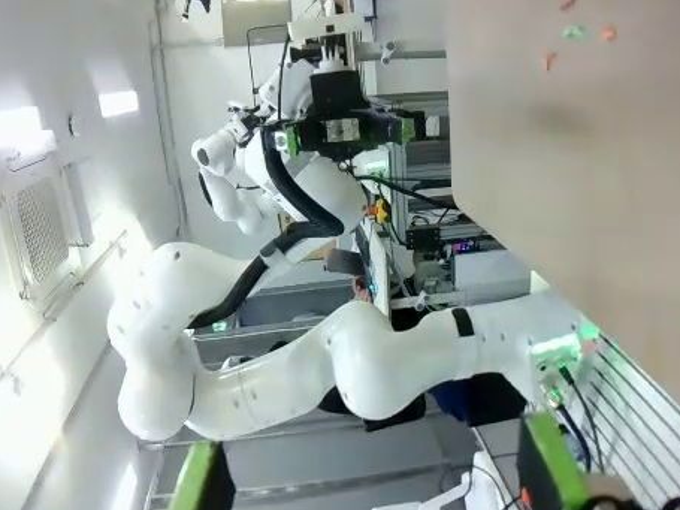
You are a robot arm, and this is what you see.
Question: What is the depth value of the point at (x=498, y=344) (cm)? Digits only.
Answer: 73.6

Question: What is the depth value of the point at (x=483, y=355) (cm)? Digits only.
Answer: 73.9

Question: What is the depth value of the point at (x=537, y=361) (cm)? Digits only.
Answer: 72.2

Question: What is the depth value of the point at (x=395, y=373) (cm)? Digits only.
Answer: 71.4

